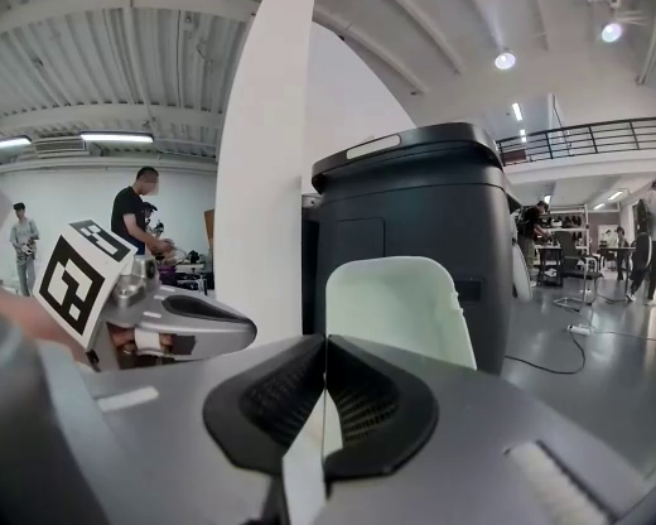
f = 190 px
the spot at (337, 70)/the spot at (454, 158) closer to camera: the spot at (454, 158)
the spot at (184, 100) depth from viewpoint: 1.56 metres
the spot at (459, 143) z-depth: 0.27 metres
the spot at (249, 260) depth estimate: 0.48 metres
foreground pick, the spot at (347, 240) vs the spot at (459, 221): the spot at (459, 221)
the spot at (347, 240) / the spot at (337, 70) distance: 2.28 metres
